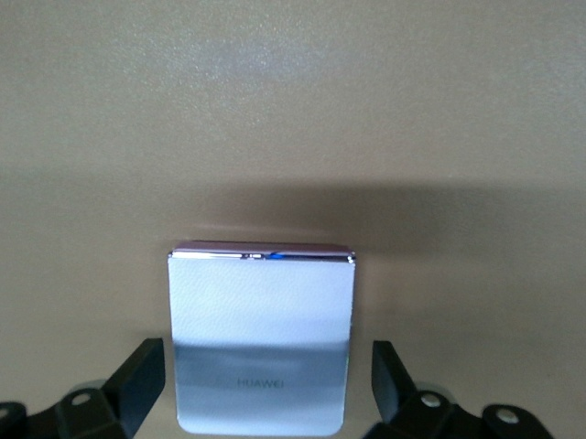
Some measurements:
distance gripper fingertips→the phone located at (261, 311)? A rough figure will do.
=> 3 centimeters
